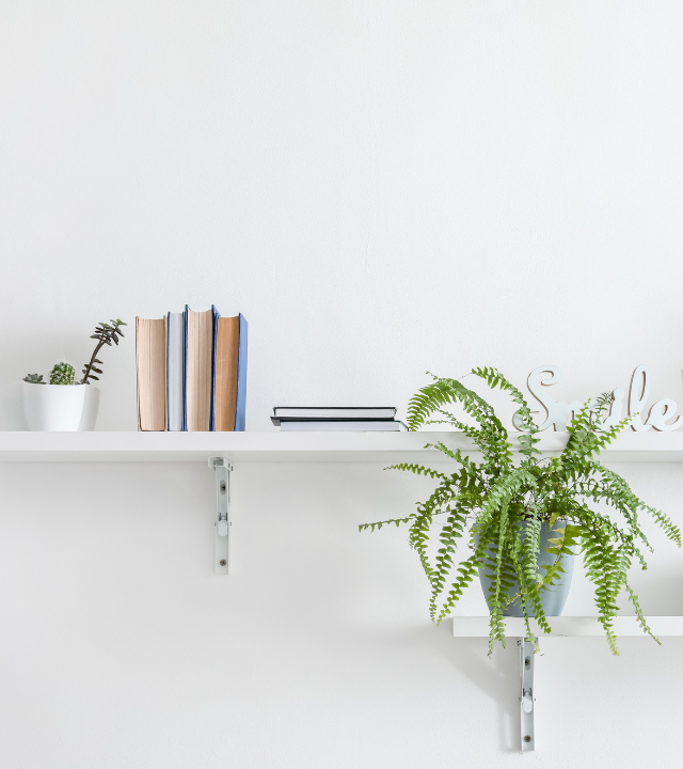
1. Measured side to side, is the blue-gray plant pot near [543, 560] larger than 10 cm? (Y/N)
Y.
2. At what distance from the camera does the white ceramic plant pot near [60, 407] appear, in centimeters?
181.5
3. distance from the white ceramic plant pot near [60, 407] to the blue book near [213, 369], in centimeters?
25.7
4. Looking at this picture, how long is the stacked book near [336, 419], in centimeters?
21.3
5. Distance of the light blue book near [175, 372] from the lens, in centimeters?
180.8
